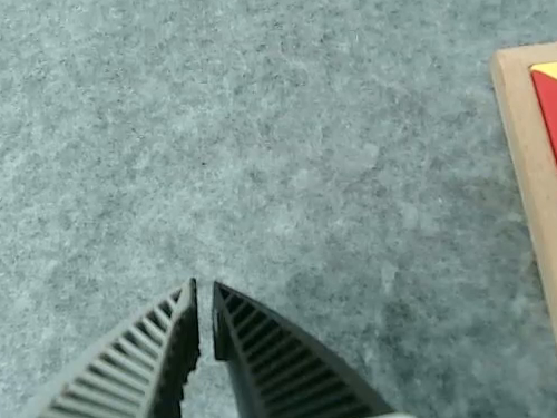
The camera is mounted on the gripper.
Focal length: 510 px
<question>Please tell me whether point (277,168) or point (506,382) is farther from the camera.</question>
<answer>point (277,168)</answer>
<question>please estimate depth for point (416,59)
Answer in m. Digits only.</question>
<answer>0.181</answer>
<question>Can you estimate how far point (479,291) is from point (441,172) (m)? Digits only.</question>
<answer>0.039</answer>
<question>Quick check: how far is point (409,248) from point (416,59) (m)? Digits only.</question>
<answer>0.068</answer>
